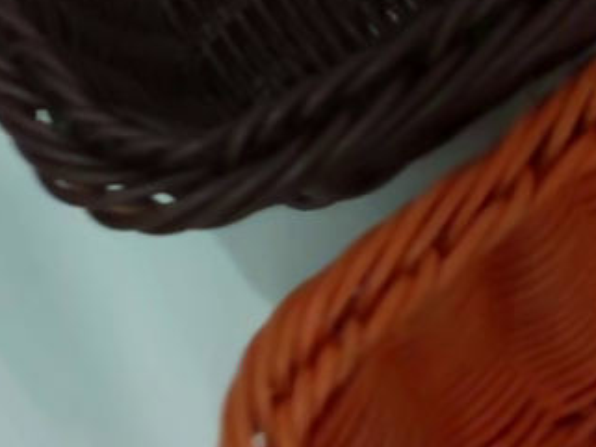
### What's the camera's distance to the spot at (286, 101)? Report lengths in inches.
Approximately 7.3 inches.

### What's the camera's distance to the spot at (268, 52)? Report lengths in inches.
Approximately 11.3 inches.

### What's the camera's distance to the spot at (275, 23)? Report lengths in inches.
Approximately 11.5 inches.

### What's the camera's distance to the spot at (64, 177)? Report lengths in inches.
Approximately 7.5 inches.

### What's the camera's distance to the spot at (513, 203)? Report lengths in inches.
Approximately 7.1 inches.

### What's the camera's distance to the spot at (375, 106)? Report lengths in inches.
Approximately 7.4 inches.

